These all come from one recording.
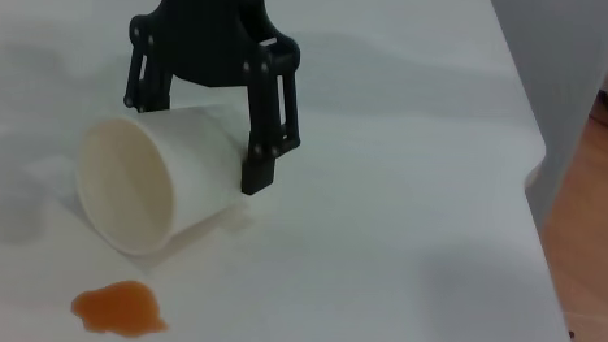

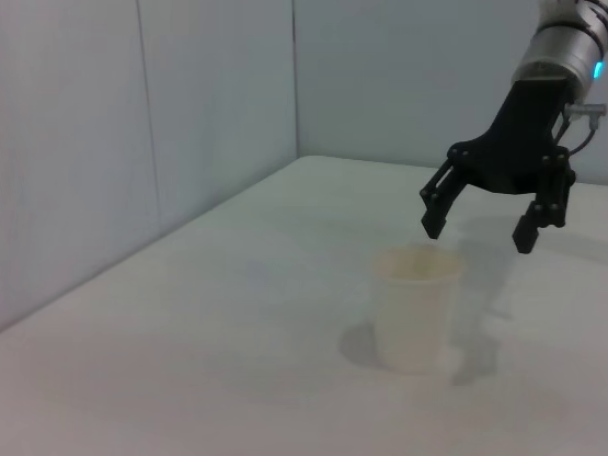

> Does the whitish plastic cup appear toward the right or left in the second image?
right
